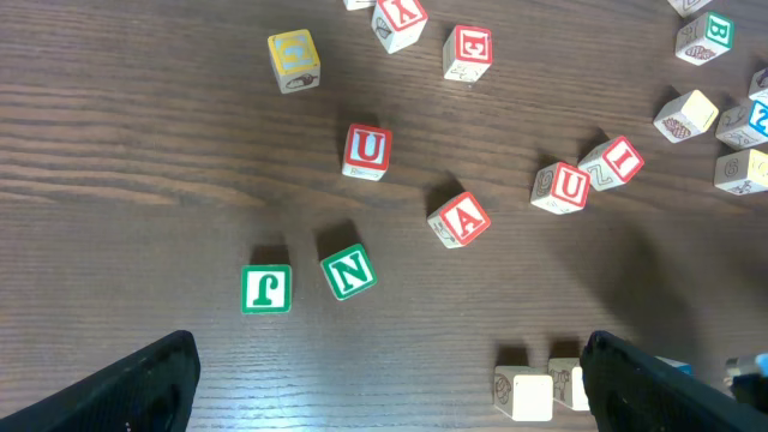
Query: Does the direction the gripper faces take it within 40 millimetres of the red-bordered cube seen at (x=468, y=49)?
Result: no
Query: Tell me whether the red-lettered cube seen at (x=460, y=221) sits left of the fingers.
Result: no
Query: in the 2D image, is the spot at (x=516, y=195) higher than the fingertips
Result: yes
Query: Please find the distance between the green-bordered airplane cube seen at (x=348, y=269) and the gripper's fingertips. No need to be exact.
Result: approximately 166 millimetres
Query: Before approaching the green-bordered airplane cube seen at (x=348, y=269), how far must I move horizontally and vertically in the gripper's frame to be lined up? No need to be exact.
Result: 25 millimetres to the left, 74 millimetres down
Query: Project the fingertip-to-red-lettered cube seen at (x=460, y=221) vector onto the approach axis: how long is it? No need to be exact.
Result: approximately 179 millimetres
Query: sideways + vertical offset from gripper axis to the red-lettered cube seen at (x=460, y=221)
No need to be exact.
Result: 53 millimetres to the right, 54 millimetres down
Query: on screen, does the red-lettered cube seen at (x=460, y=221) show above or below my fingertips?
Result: above
